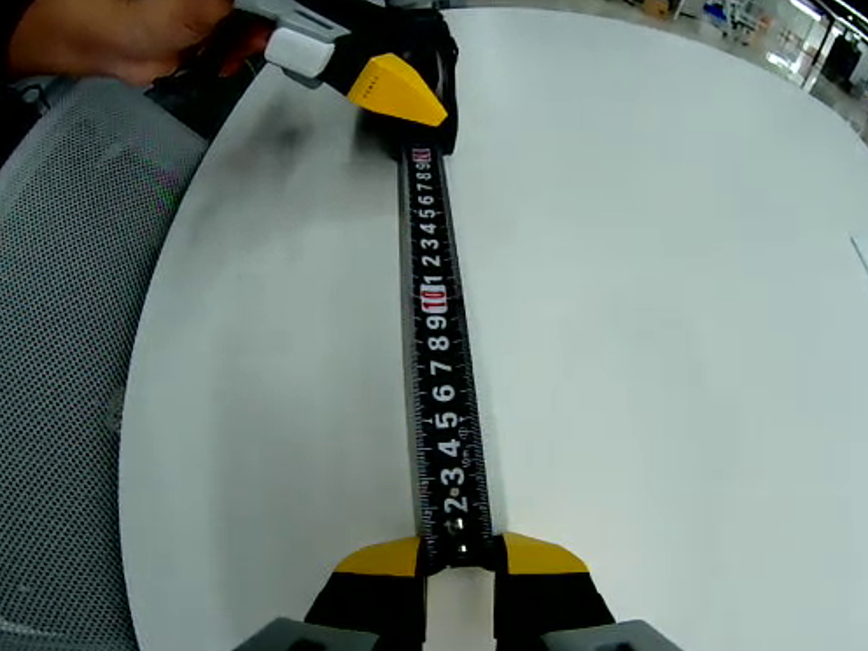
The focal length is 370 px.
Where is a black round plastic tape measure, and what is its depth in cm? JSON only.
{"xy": [455, 529], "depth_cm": 10.5}
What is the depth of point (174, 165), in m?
0.219
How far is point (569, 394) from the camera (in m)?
0.142
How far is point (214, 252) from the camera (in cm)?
17.8
